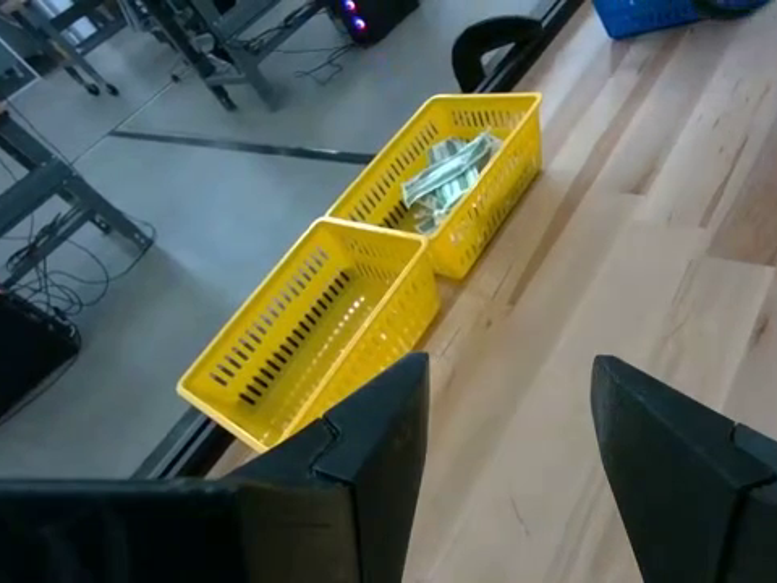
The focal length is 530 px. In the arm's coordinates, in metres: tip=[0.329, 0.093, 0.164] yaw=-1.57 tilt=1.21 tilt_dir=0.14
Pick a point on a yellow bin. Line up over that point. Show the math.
Yellow bin: at (337, 314)
Where the gripper would land: below the image
Gap right in the image ≈ -0.164 m
Gap up in the image ≈ 0.211 m
Image right, in the arm's axes = (cos(yaw), sin(yaw)) = (cos(-1.57), sin(-1.57)) = (0.001, -1.000)
Image up, in the arm's axes = (-sin(yaw), cos(yaw)) = (1.000, 0.001)
Move = gap right * image right + gap up * image up = -0.164 * (0.001, -1.000) + 0.211 * (1.000, 0.001) = (0.211, 0.164) m
New position = tip + move = (0.329, 0.093) + (0.211, 0.164) = (0.540, 0.257) m
Length of the move = sqrt(0.211^2 + 0.164^2) = 0.267 m
Lined up already (within 0.02 m)? 0.267 >= 0.02, so no
